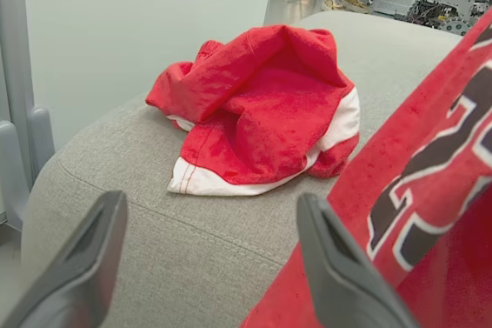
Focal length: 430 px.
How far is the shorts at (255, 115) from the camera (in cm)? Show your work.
Physical size ≈ 12.3 cm
Endpoints: (237, 37), (273, 187)
Apparent size = sqrt((273 - 237)^2 + (187 - 37)^2) = 154 px
Depth = focal length * physical size / apparent size = 430 * 12.3 / 154 = 34.3 cm
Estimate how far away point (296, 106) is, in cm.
34.3
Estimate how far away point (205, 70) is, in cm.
35.4
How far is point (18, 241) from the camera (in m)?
0.758
